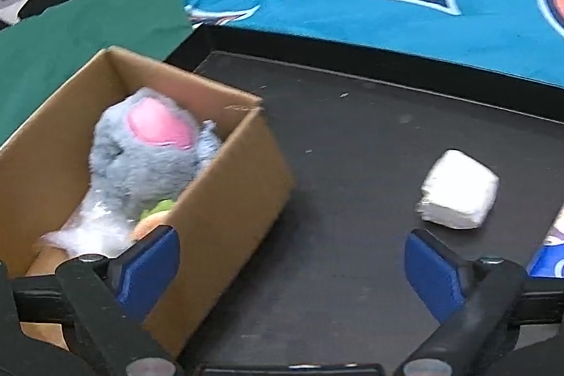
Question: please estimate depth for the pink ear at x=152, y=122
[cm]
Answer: It's roughly 29 centimetres from the lens.

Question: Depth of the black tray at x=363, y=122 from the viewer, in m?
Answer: Around 0.36 metres.

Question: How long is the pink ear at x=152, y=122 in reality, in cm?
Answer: 5 centimetres end to end.

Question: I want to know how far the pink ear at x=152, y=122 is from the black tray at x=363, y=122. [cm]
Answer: It comes to 16 centimetres.

